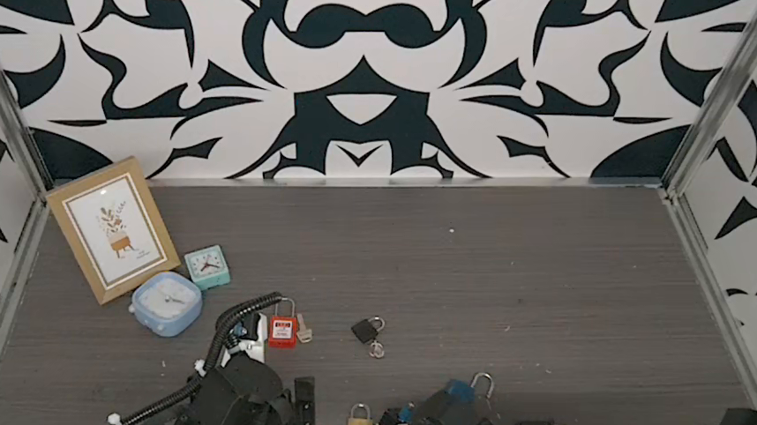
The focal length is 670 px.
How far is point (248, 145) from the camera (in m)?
1.231
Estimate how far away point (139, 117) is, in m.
1.197
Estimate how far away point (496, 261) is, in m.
1.128
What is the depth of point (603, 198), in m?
1.255
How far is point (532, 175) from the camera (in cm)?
128.5
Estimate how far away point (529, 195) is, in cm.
125.7
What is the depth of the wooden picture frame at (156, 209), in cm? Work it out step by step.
Edge pixels: (132, 154), (180, 264)
Actual size ≈ 19.0 cm
Size in the image = √((180 - 132)² + (264 - 154)²) = 120 px
Distance from the camera = focal length × actual size / size in the image = 670 × 19.0 / 120 = 106.1 cm
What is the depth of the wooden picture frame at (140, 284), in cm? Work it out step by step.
Edge pixels: (101, 304), (180, 264)
Actual size ≈ 13.8 cm
Size in the image = √((180 - 101)² + (304 - 264)²) = 89 px
Distance from the camera = focal length × actual size / size in the image = 670 × 13.8 / 89 = 103.9 cm
